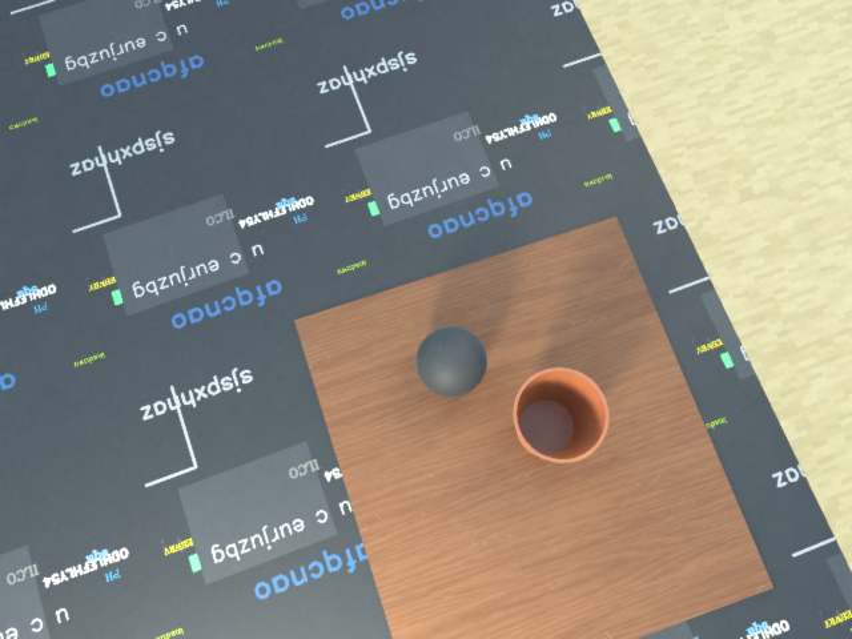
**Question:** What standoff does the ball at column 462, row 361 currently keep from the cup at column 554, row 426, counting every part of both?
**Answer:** Approx. 40 mm.

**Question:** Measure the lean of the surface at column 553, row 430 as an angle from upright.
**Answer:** Approx. 90 deg.

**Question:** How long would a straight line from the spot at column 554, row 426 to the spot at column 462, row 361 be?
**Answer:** Approx. 120 mm.

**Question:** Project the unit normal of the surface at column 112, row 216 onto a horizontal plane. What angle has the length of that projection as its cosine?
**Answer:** Approx. 90 deg.

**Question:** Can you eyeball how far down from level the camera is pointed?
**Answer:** Approx. 75 deg.

